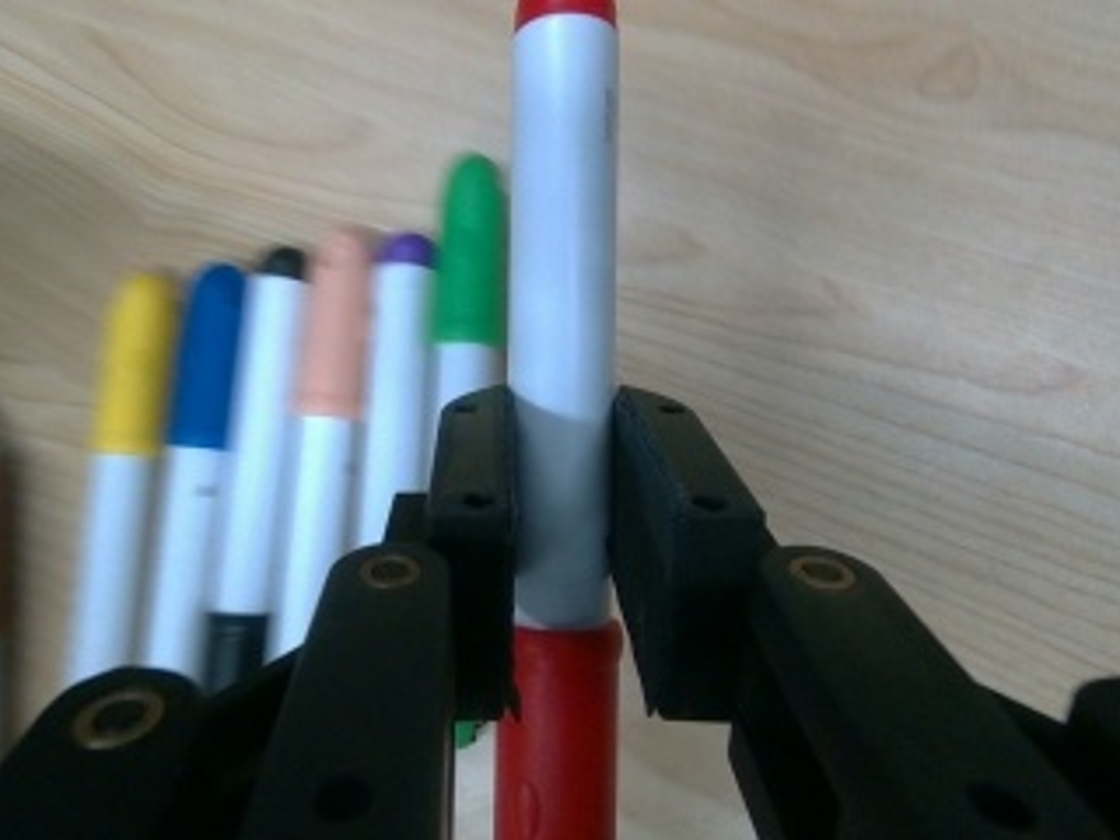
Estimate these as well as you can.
camera range to the white marker located at (397, 446) (cm):
17.6
length estimate for the pink cap located at (334, 341) (cm):
4.5
camera-to-red marker located at (554, 743) distance (cm):
9.6
the pink cap located at (334, 341) real width (cm):
1.5
distance from camera to the pink cap located at (334, 341) (cm):
18.1
